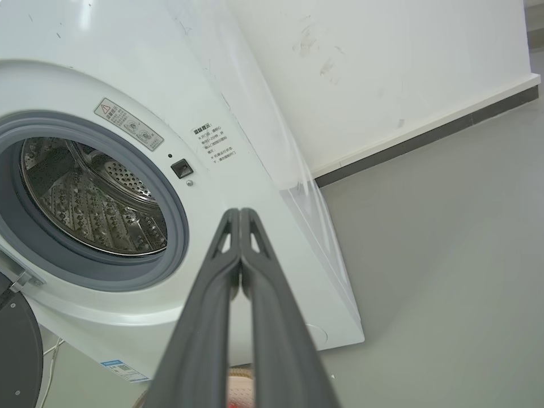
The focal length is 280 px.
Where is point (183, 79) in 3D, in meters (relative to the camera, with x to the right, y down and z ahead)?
(-0.089, -0.126, 0.274)

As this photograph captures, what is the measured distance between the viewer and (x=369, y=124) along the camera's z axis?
0.929 m

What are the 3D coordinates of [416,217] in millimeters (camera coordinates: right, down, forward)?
(366, 35, 765)

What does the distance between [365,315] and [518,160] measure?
55.8cm

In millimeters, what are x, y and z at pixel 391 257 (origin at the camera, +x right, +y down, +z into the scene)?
(282, 128, 707)

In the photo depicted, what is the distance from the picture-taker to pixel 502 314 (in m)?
0.512

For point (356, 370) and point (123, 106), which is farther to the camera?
point (356, 370)

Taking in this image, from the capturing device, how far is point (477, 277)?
58.1 cm

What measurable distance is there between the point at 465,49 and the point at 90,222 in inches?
44.63

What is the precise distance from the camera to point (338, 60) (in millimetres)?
827

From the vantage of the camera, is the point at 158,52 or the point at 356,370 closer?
the point at 158,52

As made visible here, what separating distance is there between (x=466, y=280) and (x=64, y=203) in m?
0.933

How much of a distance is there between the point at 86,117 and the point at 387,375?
2.047 feet

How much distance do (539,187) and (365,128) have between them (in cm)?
44.9

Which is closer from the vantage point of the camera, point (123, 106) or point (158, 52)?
point (158, 52)

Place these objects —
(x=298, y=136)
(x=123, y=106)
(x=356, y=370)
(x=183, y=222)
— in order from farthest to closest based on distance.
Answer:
(x=298, y=136)
(x=356, y=370)
(x=183, y=222)
(x=123, y=106)

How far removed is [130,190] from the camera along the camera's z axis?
2.719ft

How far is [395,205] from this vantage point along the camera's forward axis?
82.9 centimetres

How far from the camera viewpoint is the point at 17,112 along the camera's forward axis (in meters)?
0.305

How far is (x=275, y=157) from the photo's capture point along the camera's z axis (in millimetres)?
423

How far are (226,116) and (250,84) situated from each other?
229 mm

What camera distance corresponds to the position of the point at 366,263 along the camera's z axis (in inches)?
28.52

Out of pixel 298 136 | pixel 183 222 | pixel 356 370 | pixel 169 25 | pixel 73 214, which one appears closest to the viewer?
pixel 169 25
